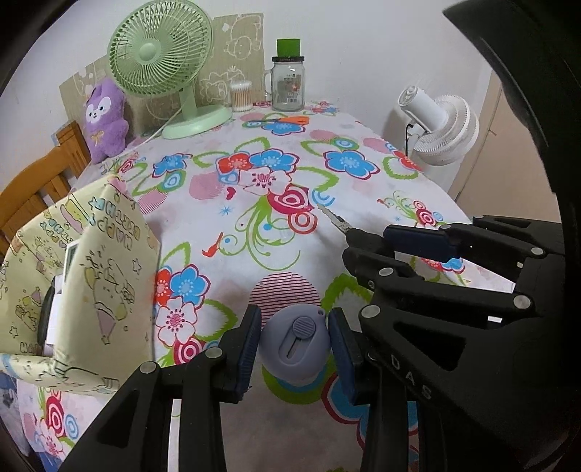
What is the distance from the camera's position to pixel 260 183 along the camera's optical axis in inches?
10.39

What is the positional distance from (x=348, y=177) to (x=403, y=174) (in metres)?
0.092

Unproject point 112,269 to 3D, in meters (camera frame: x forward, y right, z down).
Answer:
(0.111, -0.119, 0.010)

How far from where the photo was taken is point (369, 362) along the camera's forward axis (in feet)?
0.228

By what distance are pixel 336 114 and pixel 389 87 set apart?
35.8 cm

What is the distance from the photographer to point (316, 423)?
0.117m

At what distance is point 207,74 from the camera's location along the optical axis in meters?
0.406

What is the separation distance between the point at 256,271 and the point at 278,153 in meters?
0.206

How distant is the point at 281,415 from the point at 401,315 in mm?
112

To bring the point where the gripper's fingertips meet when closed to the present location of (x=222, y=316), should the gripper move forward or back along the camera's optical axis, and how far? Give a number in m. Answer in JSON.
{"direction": "forward", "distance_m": 0.034}

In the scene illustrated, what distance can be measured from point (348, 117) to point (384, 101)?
34.2cm

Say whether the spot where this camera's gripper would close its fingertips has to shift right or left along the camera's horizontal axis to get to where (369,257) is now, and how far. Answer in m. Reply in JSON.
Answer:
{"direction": "right", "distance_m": 0.042}

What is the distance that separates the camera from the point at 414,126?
547 millimetres

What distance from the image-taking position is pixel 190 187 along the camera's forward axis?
0.266 m

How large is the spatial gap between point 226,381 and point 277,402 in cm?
8.3

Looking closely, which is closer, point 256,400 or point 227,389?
point 227,389

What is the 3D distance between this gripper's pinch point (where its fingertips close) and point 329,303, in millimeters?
51

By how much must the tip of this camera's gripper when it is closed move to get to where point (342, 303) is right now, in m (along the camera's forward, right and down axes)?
(0.041, 0.040, 0.005)

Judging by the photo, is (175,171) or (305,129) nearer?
(175,171)

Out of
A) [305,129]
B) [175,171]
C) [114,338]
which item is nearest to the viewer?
[114,338]

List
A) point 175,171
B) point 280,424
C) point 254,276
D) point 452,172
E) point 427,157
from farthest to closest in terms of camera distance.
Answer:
point 452,172
point 427,157
point 175,171
point 254,276
point 280,424

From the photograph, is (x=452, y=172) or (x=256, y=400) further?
(x=452, y=172)

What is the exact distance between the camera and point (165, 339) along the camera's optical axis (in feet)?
0.493

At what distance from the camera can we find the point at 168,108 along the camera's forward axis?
1.440ft

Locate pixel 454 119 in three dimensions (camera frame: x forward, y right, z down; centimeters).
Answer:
(45.3, 49.5, -41.1)

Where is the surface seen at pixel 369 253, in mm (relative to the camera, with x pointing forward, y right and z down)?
(120, 43, 0)

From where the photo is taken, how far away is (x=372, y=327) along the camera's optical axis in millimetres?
69
